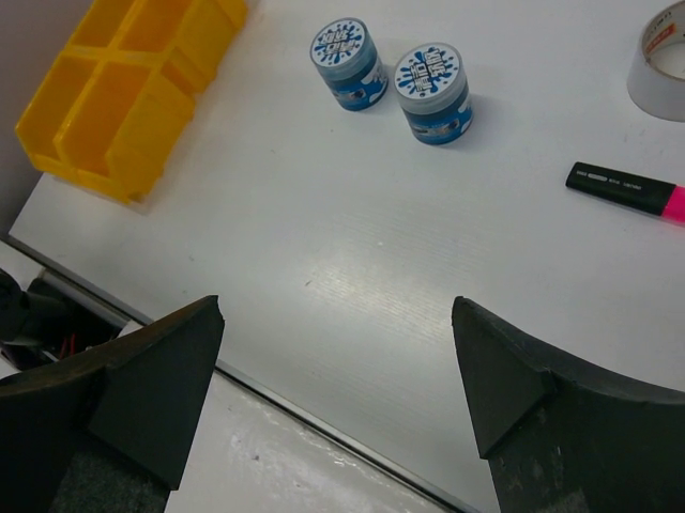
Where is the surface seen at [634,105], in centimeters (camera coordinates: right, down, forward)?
(24.5, -12.9, 36.0)

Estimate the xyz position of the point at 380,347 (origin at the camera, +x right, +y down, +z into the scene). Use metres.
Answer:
(0.026, 0.084, 0.376)

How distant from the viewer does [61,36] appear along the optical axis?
0.69 meters

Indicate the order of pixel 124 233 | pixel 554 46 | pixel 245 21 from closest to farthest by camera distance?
1. pixel 554 46
2. pixel 124 233
3. pixel 245 21

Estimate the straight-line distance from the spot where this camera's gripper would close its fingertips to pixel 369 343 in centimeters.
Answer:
24.1

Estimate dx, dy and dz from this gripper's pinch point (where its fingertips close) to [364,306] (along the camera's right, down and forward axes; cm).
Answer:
(1.8, 3.0, 24.6)

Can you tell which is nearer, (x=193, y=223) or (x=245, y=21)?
(x=193, y=223)

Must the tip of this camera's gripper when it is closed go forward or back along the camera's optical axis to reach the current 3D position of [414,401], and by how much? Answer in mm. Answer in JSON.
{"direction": "forward", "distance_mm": 201}

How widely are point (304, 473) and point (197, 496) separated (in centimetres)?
11.6

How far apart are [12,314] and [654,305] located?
61.0cm

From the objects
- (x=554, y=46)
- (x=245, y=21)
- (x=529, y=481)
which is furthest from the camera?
(x=245, y=21)

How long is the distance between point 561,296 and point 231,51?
0.54 metres

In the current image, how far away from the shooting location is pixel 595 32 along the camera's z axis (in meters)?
0.40

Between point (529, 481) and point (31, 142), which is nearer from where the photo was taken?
point (529, 481)

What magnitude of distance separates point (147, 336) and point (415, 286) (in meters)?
0.30

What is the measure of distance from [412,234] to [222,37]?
41.3 cm

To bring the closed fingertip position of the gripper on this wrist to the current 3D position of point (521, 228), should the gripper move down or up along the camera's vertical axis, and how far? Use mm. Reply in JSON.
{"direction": "up", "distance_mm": 41}

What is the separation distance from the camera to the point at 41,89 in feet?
2.01

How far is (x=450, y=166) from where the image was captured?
0.41 m

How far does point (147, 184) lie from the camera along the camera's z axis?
556 millimetres

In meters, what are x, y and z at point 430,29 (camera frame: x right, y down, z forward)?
(0.089, -0.254, 0.472)

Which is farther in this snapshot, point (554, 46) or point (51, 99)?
point (51, 99)

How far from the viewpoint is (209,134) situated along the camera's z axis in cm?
55.6

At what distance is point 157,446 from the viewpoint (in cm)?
10.2

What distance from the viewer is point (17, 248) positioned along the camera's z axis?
641 millimetres

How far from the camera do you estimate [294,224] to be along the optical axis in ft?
1.49

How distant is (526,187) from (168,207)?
16.78 inches
